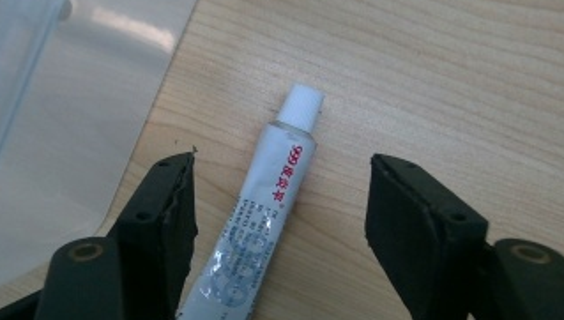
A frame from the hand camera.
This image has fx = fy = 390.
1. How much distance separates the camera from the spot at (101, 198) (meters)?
0.160 m, roughly.
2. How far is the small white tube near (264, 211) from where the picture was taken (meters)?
Around 0.145 m.
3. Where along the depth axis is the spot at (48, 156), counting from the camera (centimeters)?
Approximately 15.8 cm.
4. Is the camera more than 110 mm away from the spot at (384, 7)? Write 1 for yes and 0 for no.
1
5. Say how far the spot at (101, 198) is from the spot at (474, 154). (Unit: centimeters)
Best guess: 15.8 cm.
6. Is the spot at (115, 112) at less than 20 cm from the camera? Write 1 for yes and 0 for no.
1
